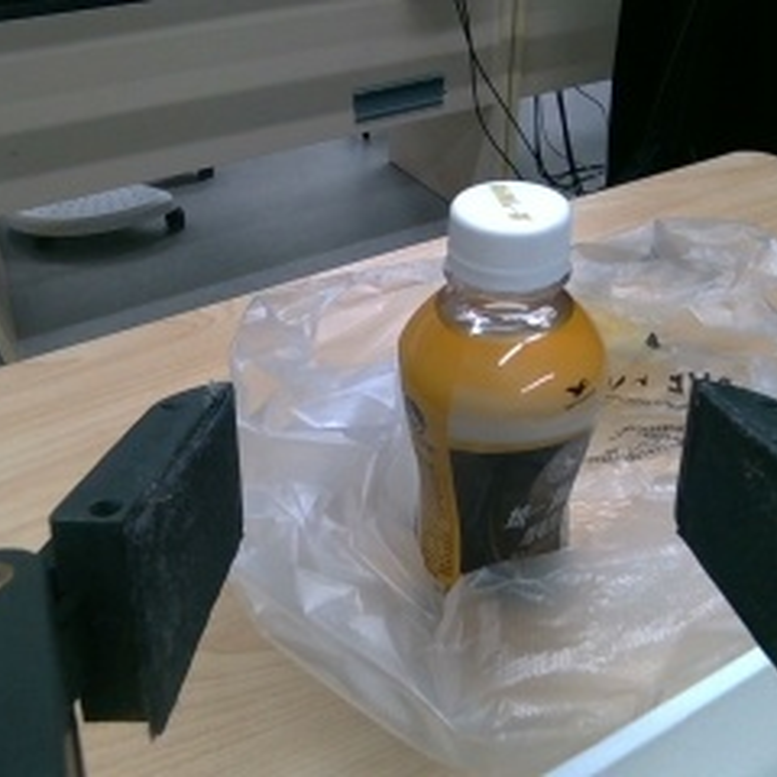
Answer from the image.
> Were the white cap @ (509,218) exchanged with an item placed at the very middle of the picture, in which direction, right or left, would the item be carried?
right
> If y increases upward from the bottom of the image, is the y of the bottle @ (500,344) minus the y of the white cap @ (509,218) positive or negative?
negative
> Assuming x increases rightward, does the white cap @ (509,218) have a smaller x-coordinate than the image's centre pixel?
no
